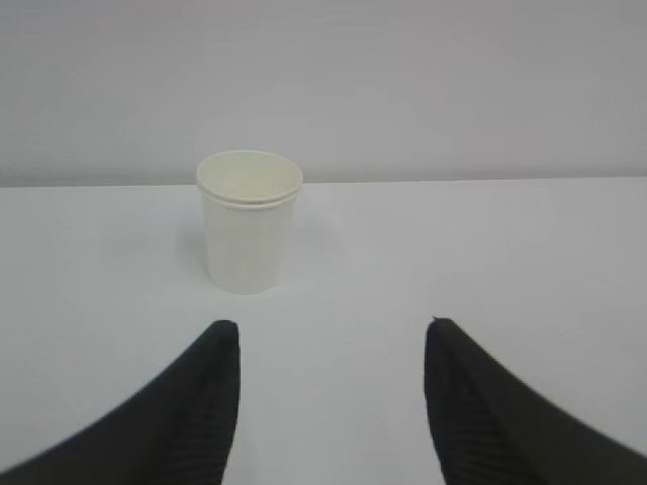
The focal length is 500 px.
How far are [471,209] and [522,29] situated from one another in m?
0.182

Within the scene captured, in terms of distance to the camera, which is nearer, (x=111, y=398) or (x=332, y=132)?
(x=111, y=398)

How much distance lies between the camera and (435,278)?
1.325 feet

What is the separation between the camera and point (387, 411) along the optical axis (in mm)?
288

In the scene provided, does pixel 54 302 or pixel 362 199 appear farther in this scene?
pixel 362 199

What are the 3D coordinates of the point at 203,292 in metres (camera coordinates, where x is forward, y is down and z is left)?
(0.357, 0.048, 0.086)

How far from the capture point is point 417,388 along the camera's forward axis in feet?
1.001

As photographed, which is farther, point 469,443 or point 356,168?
point 356,168

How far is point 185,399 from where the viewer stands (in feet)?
0.273

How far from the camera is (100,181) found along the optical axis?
50.3 centimetres

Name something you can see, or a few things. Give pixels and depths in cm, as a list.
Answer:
- cup (250, 221): 31.6 cm
- table (505, 252): 45.0 cm

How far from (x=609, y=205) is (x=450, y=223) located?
20.9 centimetres

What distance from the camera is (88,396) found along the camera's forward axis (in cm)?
27.4

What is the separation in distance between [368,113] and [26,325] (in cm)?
35.7

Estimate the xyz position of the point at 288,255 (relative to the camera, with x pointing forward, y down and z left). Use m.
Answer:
(0.408, 0.024, 0.029)

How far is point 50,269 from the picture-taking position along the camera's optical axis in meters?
0.358

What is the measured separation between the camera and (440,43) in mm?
484

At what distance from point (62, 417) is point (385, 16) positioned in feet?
1.312
